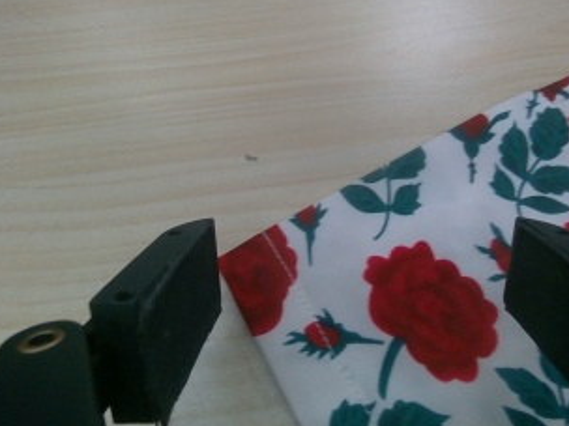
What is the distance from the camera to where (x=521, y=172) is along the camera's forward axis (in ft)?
0.423

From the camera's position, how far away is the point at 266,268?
0.399 ft

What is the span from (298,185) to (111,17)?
124mm

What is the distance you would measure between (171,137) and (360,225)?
7.6 centimetres

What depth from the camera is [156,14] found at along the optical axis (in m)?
0.187

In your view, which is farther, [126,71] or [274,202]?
[126,71]

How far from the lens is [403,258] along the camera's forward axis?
4.71 inches

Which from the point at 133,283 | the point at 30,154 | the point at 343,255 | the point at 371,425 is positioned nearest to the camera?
the point at 133,283

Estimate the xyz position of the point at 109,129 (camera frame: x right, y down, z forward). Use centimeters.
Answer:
(-6.4, -3.1, 15.7)

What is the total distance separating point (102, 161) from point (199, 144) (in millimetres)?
34

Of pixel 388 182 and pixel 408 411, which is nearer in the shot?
pixel 408 411

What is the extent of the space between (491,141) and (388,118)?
0.037 metres

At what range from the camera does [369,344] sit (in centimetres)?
11.0

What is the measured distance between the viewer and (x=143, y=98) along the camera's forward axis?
0.163 metres

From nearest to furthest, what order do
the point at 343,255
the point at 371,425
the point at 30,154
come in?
the point at 371,425, the point at 343,255, the point at 30,154

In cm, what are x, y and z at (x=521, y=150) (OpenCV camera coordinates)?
(8.1, -2.2, 13.2)

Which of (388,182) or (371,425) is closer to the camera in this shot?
(371,425)

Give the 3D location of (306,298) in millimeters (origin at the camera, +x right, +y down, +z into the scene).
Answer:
(7, 25, 118)

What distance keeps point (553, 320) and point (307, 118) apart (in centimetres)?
10.4

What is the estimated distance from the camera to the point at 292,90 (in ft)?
0.516

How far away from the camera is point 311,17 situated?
17.6cm

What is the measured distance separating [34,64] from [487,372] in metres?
0.202

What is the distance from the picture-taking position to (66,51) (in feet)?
0.591
